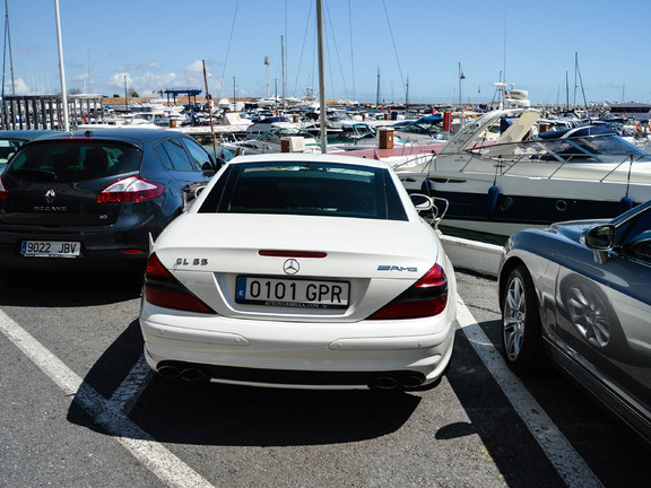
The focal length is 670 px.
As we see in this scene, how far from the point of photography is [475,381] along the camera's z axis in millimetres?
4285

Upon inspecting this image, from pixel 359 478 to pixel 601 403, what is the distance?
1.22 m

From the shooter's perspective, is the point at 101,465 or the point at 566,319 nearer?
the point at 101,465

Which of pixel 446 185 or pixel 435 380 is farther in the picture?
pixel 446 185

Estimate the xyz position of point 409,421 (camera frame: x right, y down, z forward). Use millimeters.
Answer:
(461, 973, 3664)

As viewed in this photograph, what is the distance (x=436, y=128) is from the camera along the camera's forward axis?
32581mm

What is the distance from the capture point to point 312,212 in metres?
3.95

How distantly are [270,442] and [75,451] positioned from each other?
0.94 m

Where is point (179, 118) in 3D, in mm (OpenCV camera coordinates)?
(-15244, -13128, 69699)

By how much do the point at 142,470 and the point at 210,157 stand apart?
539 centimetres

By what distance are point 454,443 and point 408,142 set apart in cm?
2458

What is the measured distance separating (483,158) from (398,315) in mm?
10632

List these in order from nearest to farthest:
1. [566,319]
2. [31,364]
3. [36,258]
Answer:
[566,319] < [31,364] < [36,258]

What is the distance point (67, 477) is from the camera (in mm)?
2988

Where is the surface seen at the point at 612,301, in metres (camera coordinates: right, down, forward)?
(1.34, 0.27, 3.13)

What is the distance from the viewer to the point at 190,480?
2.99 meters

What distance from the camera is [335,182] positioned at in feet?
14.1

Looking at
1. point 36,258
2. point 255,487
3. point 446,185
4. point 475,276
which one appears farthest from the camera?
point 446,185

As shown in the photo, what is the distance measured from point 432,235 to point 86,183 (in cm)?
339

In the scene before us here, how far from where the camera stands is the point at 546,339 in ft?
13.2

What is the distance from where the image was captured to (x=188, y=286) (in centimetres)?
328

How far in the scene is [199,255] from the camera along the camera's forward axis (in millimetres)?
3308

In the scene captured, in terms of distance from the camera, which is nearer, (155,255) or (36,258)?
(155,255)
